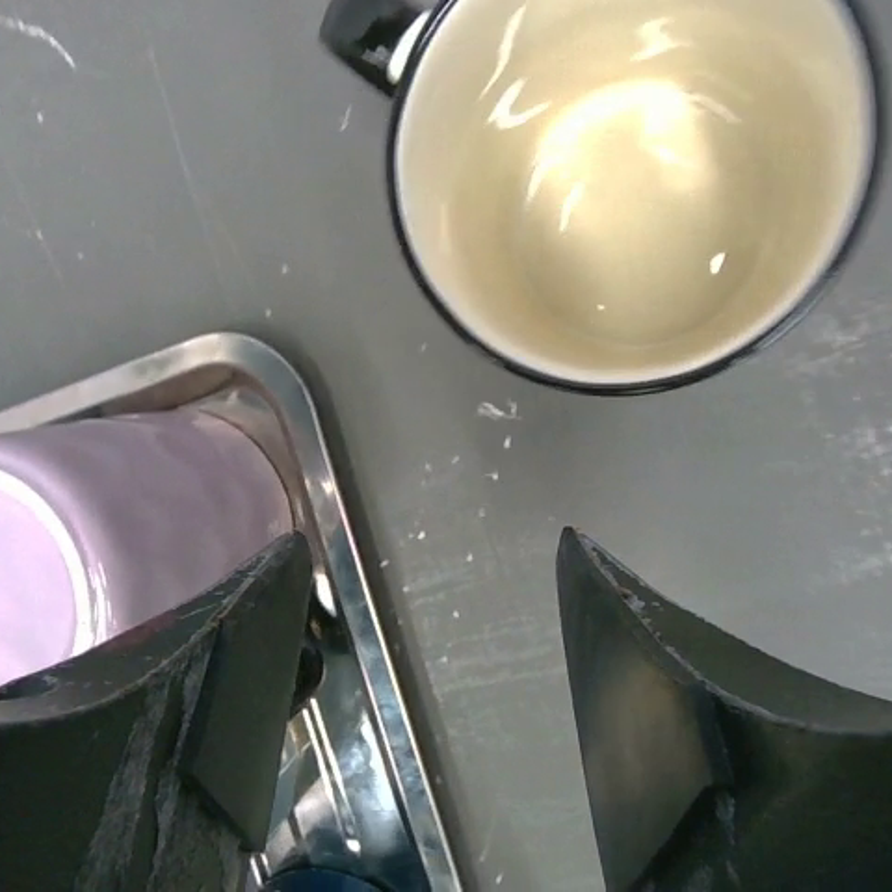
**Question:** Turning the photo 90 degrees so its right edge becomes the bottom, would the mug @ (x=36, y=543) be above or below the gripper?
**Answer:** above

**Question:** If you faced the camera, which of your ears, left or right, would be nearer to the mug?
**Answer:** right

